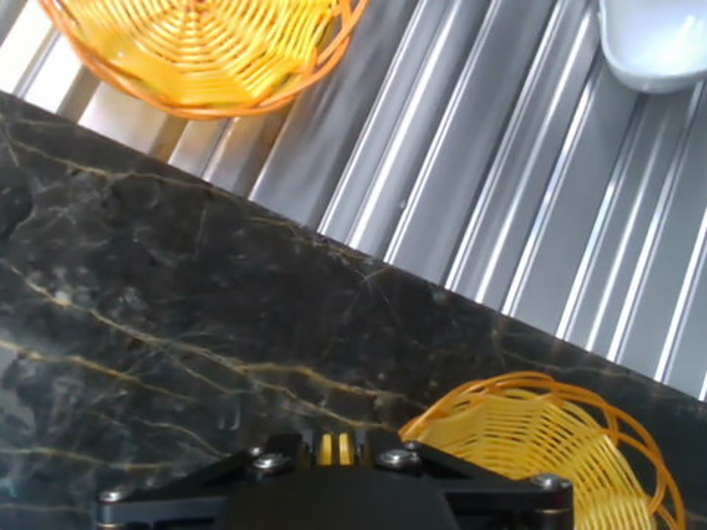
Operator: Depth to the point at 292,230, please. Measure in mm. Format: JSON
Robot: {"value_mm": 319}
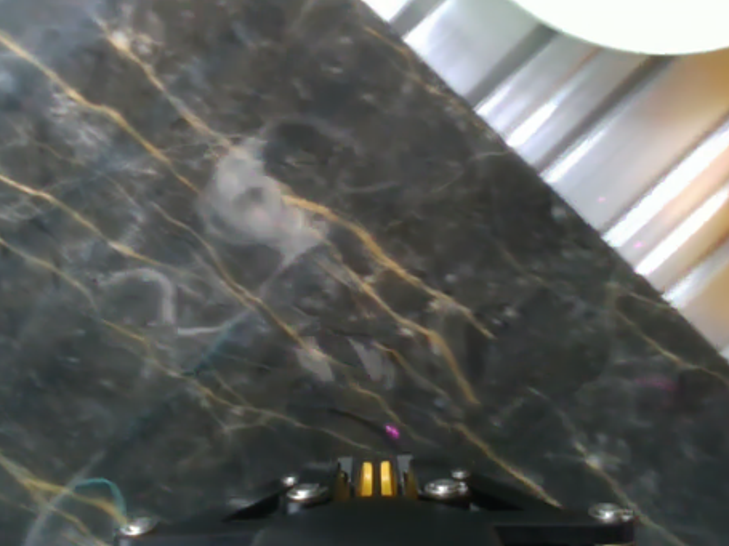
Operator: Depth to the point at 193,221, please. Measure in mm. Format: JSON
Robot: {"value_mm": 274}
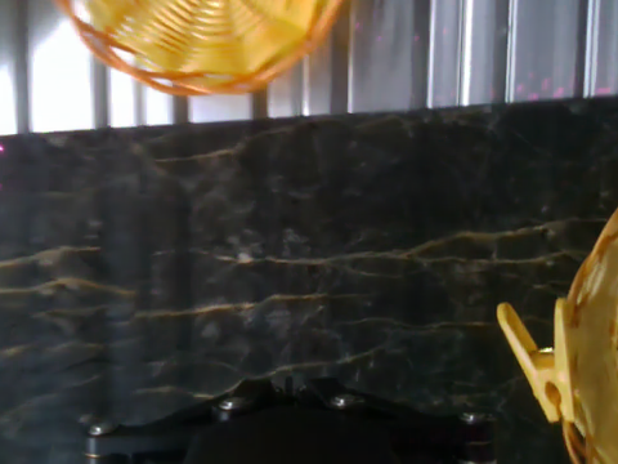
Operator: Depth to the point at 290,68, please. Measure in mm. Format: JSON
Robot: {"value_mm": 285}
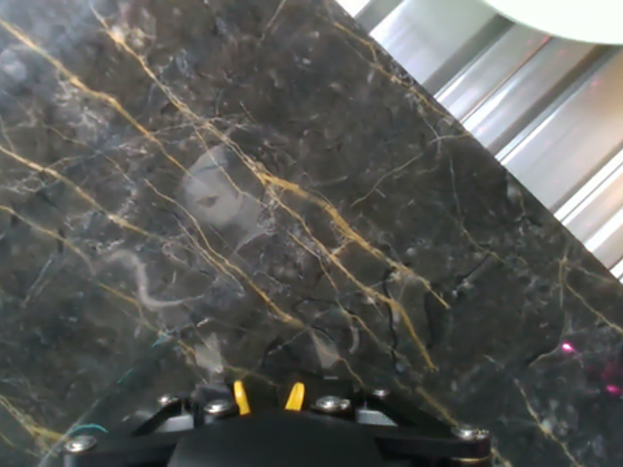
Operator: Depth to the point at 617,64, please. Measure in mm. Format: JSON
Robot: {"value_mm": 259}
